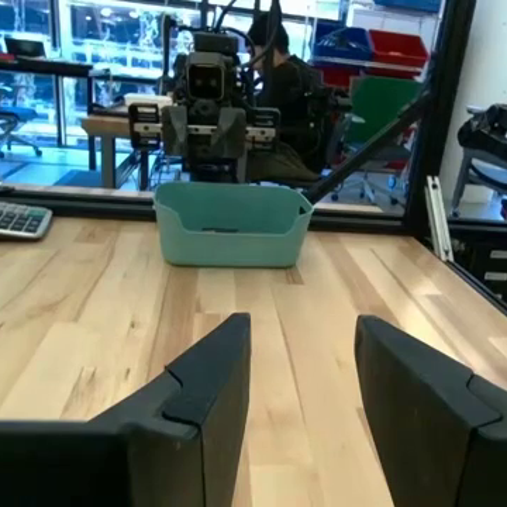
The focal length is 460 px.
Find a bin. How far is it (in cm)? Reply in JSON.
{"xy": [223, 213], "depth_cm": 69.7}
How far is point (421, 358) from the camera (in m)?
0.08
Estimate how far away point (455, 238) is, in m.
0.82
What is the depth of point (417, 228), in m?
0.80
